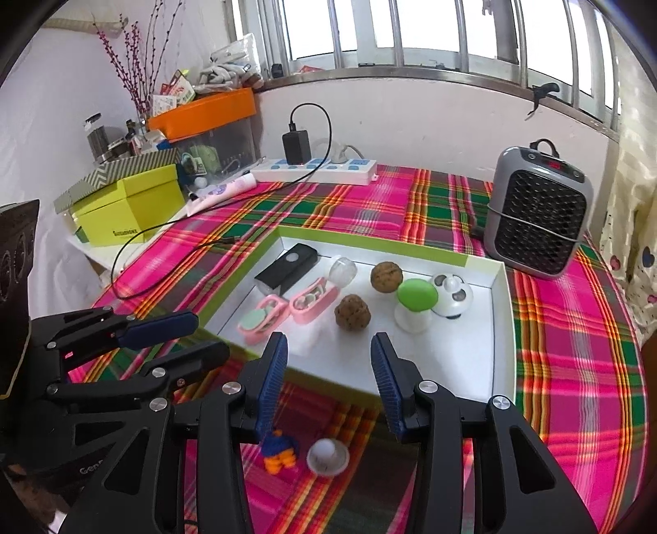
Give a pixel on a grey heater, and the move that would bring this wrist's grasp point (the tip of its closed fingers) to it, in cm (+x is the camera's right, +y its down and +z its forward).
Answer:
(538, 210), offset (20.4, -10.0, 4.6)

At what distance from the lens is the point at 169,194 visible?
42.5 centimetres

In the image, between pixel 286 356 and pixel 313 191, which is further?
pixel 313 191

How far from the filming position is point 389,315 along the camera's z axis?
0.697 ft

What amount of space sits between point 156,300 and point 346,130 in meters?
0.52

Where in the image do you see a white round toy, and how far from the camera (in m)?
[452, 296], 0.196 m

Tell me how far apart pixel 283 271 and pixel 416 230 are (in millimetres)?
173

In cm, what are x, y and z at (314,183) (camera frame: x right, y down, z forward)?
(-2.3, -16.9, 44.3)

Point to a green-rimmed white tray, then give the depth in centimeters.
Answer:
(503, 329), 16.2 centimeters

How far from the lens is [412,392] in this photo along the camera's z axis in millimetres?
75

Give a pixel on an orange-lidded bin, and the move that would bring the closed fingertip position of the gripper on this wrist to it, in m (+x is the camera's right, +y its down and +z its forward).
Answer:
(205, 119), offset (-0.260, -0.369, 0.291)

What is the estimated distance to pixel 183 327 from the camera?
0.487ft

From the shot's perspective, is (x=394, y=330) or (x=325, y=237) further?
(x=325, y=237)

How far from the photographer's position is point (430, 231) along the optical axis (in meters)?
0.29

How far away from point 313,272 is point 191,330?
14.0 centimetres

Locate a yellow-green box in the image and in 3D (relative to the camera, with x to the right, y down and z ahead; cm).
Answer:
[127,210], at (-35.1, -11.5, 33.3)

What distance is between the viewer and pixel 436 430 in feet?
0.19

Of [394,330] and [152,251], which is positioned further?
[152,251]

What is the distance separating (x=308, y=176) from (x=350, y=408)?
0.40 metres

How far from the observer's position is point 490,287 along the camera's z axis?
0.707 ft

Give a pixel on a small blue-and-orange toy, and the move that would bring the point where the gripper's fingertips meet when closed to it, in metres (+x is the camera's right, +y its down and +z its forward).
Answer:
[280, 452], offset (-0.030, 0.073, -0.002)

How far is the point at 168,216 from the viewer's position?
0.43 m

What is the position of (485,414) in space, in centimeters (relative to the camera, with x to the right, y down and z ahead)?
(5.4, 4.7, 6.4)
